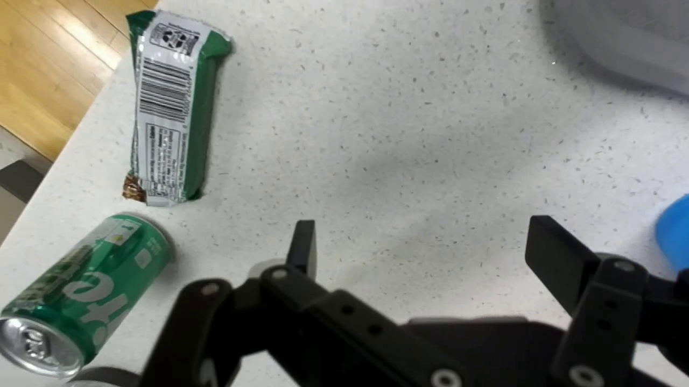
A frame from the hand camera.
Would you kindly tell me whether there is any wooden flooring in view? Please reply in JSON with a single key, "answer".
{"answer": "yes"}
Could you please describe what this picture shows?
A black robotic gripper is held over a speckled white counter with a green can lying on its side, a wrapped bar, and parts of a blue object and a pale grey object at the right edge.
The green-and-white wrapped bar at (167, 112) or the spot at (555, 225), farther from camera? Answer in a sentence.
The green-and-white wrapped bar at (167, 112) is further.
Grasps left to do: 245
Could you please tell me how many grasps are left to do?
There are 245 grasps left to do.
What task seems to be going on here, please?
The open gripper seems to be getting ready to pick something up from the counter, though which item isn't clear.
